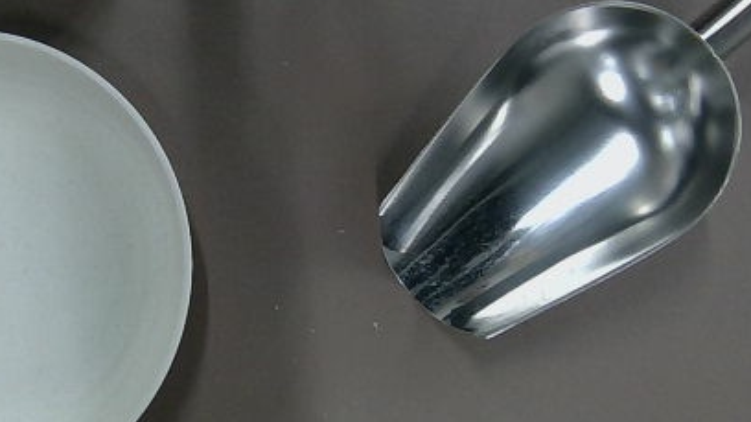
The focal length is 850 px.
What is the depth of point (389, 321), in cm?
36.5
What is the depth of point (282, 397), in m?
0.368
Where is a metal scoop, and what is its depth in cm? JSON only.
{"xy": [593, 144], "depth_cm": 33.4}
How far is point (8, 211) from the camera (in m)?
0.378
